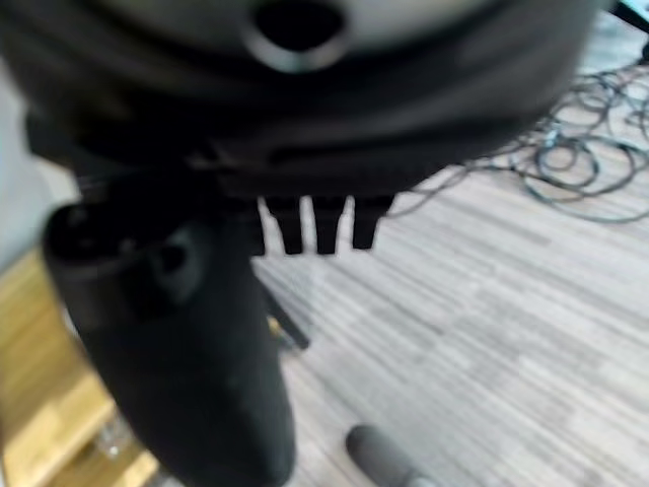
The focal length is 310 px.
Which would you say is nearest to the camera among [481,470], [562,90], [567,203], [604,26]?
[562,90]

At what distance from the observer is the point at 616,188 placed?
619 millimetres

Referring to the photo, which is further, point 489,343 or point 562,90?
point 489,343

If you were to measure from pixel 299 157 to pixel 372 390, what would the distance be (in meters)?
0.546

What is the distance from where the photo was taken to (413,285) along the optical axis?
619mm

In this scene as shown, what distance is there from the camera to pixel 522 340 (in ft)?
1.707

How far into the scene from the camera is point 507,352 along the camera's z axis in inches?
20.33

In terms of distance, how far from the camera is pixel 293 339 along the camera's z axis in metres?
0.548

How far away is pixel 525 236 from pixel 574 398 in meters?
0.294

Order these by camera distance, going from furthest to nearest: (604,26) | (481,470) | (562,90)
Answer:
1. (604,26)
2. (481,470)
3. (562,90)

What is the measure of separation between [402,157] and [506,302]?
0.595m

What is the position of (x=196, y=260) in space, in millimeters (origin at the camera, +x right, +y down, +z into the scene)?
(-29, 1, 71)

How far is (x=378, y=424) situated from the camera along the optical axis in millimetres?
508

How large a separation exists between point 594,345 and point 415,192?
1.447ft

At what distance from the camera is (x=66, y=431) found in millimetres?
361

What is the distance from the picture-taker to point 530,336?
521 millimetres

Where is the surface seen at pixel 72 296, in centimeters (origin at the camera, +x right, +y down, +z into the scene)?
(-5.2, 0.9, 6.4)

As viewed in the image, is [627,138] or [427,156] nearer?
[427,156]

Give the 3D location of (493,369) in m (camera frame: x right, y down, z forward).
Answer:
(0.280, 0.191, 0.509)

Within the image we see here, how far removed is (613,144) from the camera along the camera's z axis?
67.3 centimetres

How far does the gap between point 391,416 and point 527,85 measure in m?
0.548

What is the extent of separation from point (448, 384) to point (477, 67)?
0.555 m
